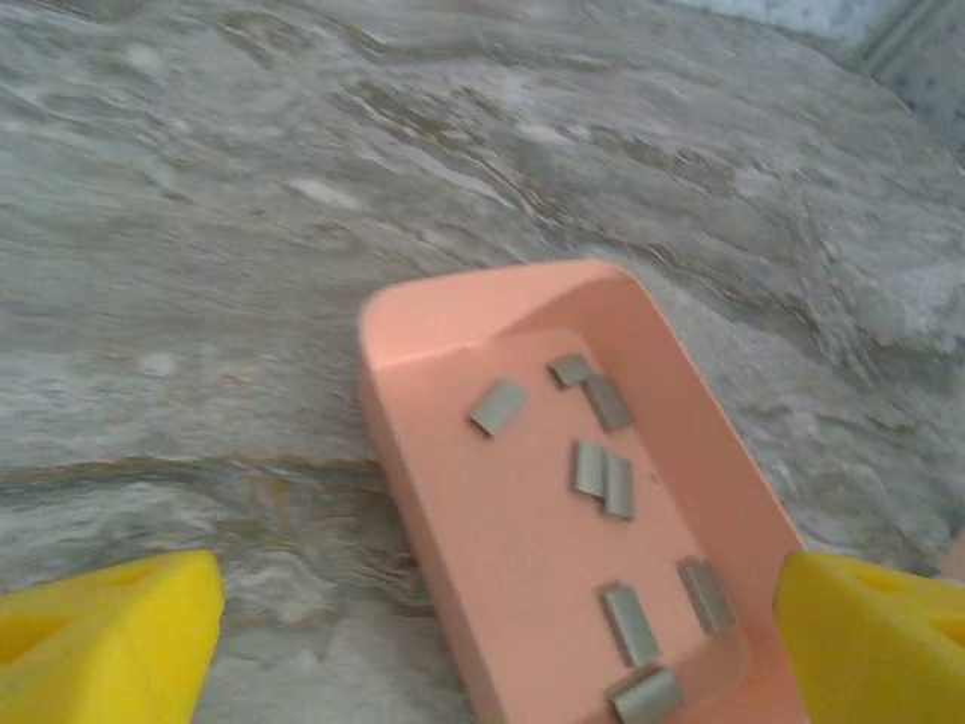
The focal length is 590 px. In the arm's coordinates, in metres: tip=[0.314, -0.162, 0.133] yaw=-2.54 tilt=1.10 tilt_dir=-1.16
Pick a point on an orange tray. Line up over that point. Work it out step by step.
Orange tray: at (517, 554)
Going straight down, the gripper lands at: (365, 680)
Error right in the image ≈ 0.050 m
Error up in the image ≈ 0.045 m
Image right, in the arm's axes = (cos(yaw), sin(yaw)) = (cos(-2.54), sin(-2.54)) = (-0.824, -0.566)
Image up, in the arm's axes = (-sin(yaw), cos(yaw)) = (0.566, -0.824)
Move = error right · image right + error up · image up = 0.050 · (-0.824, -0.566) + 0.045 · (0.566, -0.824) = (-0.016, -0.065) m
Goal = tip + move = (0.314, -0.162) + (-0.016, -0.065) = (0.298, -0.227) m
Distance to move = √((-0.016)² + (-0.065)²) = 0.067 m
Lined up to begin with (within 0.02 m)? 0.067 ≥ 0.02, so no
